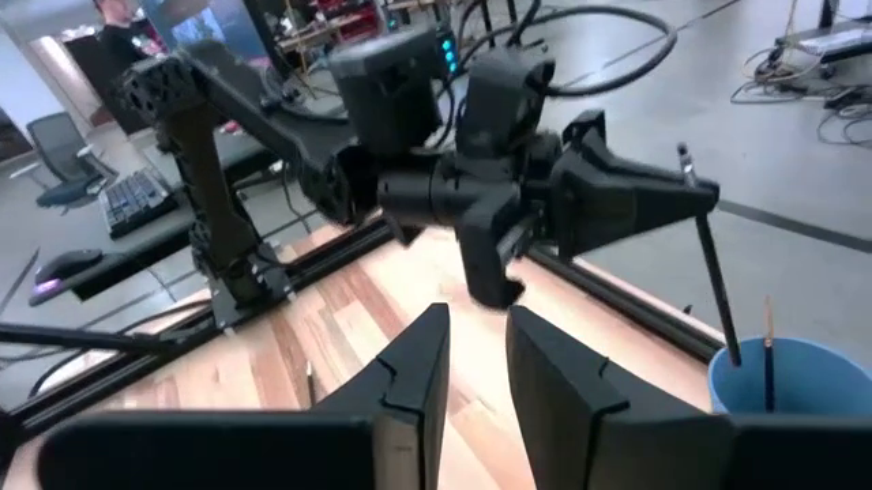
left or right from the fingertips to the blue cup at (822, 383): Right
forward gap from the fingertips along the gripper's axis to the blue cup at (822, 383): 13.8 centimetres
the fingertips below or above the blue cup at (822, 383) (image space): Above
